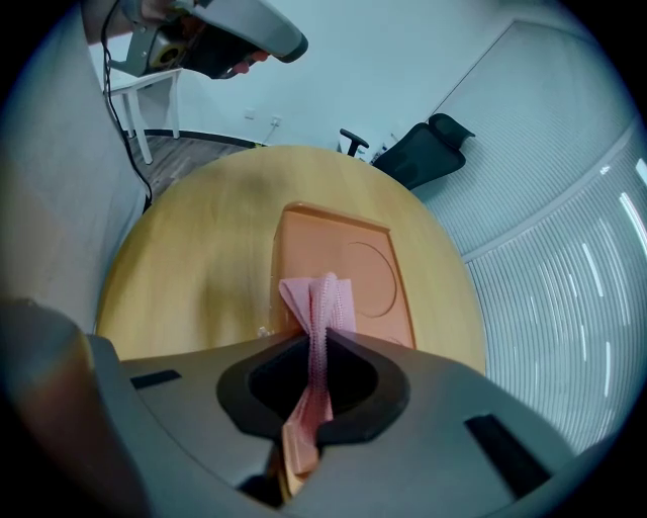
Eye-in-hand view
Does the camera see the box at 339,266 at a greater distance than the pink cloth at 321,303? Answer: yes
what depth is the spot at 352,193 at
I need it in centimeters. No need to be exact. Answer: 35 cm from the camera.
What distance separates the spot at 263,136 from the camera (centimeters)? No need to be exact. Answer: Depth: 127 cm.
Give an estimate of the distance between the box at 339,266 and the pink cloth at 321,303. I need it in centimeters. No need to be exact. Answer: It's about 6 cm.
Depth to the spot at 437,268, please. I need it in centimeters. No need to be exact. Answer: Its depth is about 38 cm.
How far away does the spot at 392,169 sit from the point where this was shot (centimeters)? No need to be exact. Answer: The depth is 95 cm.
